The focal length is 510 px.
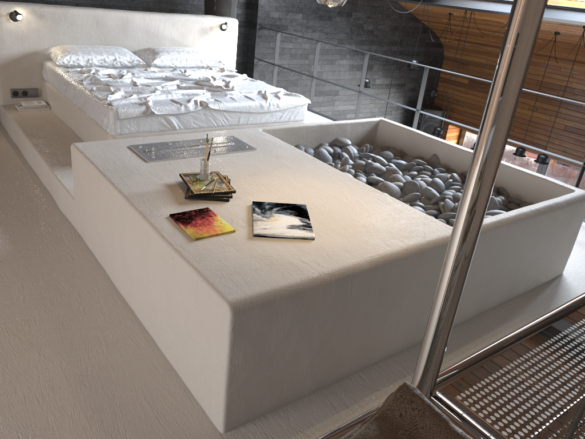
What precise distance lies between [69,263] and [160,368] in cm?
103

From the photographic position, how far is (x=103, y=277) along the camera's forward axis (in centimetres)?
276

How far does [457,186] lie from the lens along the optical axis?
11.3 feet

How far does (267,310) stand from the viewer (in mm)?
1763

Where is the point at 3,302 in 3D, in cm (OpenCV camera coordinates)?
(-141, 41, 247)

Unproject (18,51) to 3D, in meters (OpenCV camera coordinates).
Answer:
(-2.58, -1.57, 4.77)

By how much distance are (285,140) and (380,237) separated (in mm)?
1787

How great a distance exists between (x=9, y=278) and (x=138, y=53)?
3.40 metres

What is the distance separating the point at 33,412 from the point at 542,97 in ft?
30.8

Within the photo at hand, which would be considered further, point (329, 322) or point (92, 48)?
point (92, 48)

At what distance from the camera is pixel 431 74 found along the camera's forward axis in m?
10.5

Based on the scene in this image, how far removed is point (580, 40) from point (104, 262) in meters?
7.40

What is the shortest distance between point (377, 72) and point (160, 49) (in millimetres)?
5283

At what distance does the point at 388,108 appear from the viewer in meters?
10.1

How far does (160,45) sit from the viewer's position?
5.55m

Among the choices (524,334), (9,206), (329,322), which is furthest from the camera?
(9,206)

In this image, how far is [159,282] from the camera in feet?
6.98

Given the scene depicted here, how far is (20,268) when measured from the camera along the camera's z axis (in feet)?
9.04

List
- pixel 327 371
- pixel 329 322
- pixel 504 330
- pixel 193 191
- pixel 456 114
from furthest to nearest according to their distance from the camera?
pixel 456 114 → pixel 504 330 → pixel 193 191 → pixel 327 371 → pixel 329 322

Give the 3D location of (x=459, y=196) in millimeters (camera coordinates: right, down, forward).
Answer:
(1080, -143, 3275)

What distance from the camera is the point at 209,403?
193 cm

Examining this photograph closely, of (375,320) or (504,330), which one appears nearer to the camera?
(375,320)

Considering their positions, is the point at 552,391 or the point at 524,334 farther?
the point at 524,334
